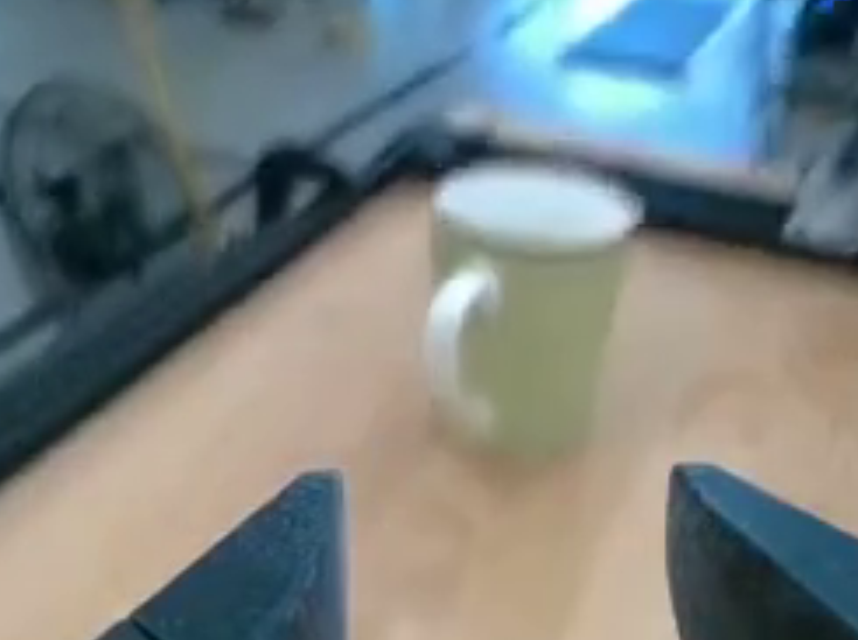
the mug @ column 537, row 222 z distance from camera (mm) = 505
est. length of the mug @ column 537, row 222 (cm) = 13.7
